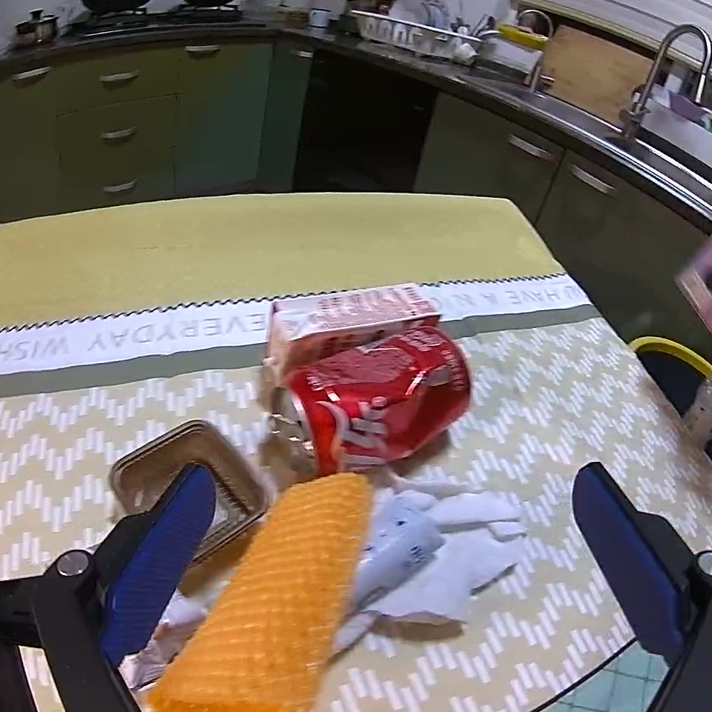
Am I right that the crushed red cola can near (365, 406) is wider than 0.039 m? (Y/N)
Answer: Y
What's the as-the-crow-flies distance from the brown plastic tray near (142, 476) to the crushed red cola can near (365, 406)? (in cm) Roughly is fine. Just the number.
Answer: 13
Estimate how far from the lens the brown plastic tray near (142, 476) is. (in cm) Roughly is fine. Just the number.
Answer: 21
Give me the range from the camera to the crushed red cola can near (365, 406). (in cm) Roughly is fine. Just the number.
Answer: 23
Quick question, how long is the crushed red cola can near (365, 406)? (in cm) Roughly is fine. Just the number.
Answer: 12
